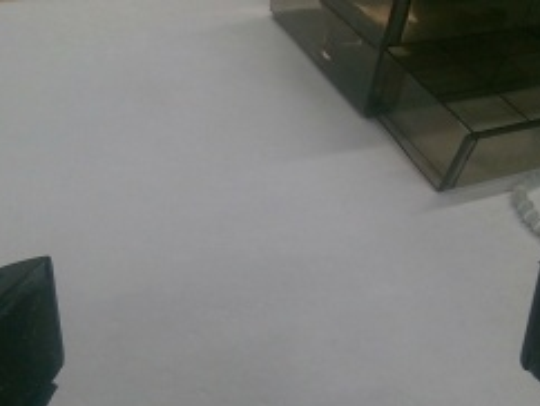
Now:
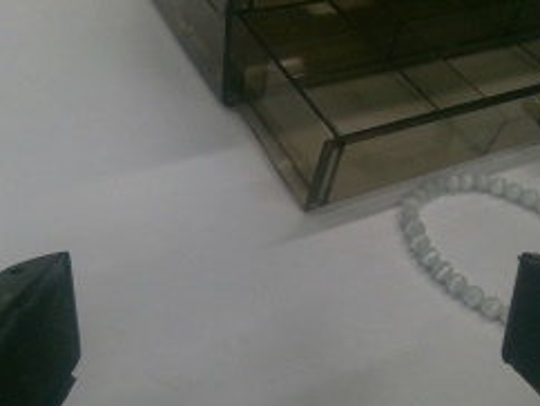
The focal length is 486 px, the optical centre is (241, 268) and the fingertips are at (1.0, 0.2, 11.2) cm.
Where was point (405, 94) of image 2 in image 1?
[504, 112]
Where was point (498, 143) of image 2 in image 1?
out of view
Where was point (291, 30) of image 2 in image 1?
[418, 61]
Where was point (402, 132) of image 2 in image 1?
[516, 134]
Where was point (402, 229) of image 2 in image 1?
[514, 207]
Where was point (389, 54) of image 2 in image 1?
[490, 82]
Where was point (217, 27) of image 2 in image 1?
[366, 57]
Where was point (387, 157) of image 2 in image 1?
[498, 156]
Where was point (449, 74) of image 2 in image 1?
out of view
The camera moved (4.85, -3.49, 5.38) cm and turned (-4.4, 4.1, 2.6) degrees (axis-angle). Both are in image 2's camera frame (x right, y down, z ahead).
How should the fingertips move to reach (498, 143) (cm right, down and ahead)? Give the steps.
In image 1: out of view, so can't triangulate
Estimated depth ~ 18.2 cm
Right of the camera = (x - centre x) * depth / focal length = (498 - 241) * 18.2 / 486 = 9.6 cm
Down from the camera = (y - centre y) * depth / focal length = (143 - 268) * 18.2 / 486 = -4.7 cm
From the fingertips = (right, down, depth) - fingertips = (9.6, -4.7, 18.2) - (1.0, 0.2, 11.2) = (8.6, -4.9, 7.0) cm
Between the fingers? no
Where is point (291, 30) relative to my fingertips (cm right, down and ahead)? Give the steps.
In image 1: (418, 61)
Lens distortion: small
With the camera's turn undone = (418, 61) rotated by (4.4, -4.1, -2.6) degrees = (375, 13)
Disparity in x = 375 - 291 = 84 px
Pixels from centre = 375 - 241 = 134 px
Depth = (focal length * move right - pixels from centre * move ahead) / disparity = (486 * 4.85 - 134 * 5.38) / 84 = (2357.1 - 720.92) / 84 = 1636.18 / 84 = 19.5 cm
Right of the camera = (x - centre x) * depth / focal length = (291 - 241) * 19.5 / 486 = 2.0 cm
Down from the camera = (y - centre y) * depth / focal length = (30 - 268) * 19.5 / 486 = -9.5 cm
From the fingertips = (right, down, depth) - fingertips = (2.0, -9.5, 19.5) - (1.0, 0.2, 11.2) = (1.0, -9.7, 8.3) cm
Between the fingers? no
